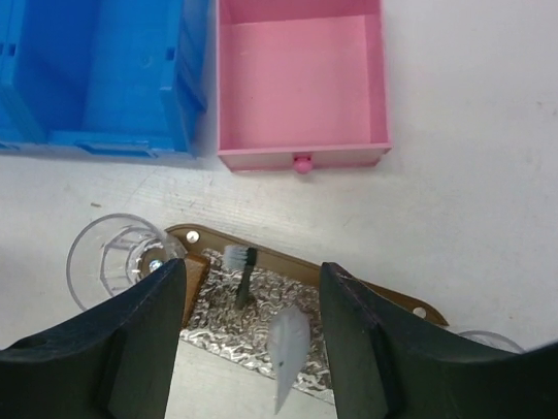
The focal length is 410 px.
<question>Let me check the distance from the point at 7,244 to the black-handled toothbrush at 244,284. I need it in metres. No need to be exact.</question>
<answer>0.31 metres.</answer>
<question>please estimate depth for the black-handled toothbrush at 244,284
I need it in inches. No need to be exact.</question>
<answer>11 inches.</answer>
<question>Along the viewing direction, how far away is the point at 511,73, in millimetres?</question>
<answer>423 millimetres.</answer>
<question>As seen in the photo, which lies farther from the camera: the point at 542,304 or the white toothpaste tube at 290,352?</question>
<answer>The point at 542,304.</answer>
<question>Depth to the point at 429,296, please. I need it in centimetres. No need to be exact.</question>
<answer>40 centimetres.</answer>
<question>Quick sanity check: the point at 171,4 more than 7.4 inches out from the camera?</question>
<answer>Yep.</answer>
